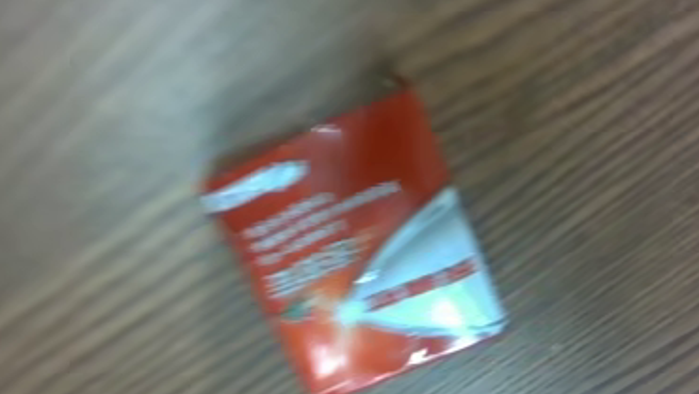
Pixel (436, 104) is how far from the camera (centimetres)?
21.2 centimetres
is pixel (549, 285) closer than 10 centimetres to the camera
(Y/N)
N
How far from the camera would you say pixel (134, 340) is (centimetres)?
22.5 centimetres
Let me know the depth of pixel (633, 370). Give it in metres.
0.242 metres
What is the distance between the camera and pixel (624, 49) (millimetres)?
213 millimetres
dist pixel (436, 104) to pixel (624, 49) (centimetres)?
6.5 centimetres
